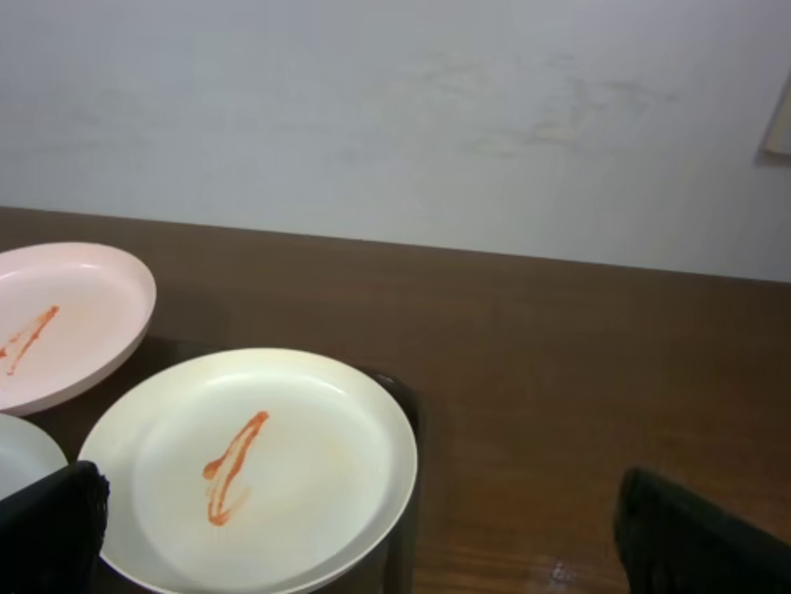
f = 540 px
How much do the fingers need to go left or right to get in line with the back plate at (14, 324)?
left by 26.5 centimeters

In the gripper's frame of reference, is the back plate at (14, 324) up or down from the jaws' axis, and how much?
down by 11.8 centimeters

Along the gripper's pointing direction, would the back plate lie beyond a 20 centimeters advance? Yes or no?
yes

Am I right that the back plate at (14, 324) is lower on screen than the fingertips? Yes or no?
no

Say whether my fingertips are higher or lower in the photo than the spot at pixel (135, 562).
higher

